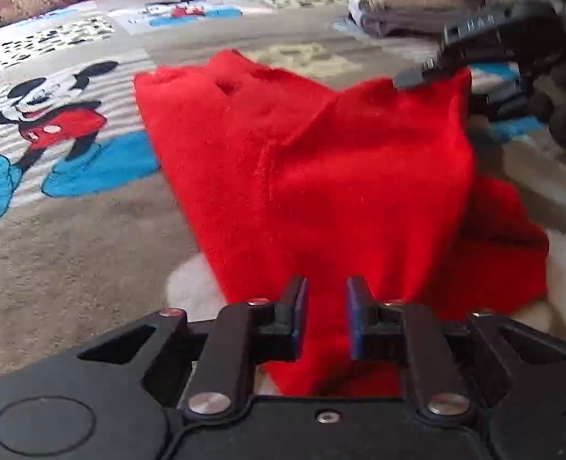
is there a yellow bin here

No

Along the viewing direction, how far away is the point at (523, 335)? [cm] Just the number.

8

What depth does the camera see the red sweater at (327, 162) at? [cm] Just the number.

23

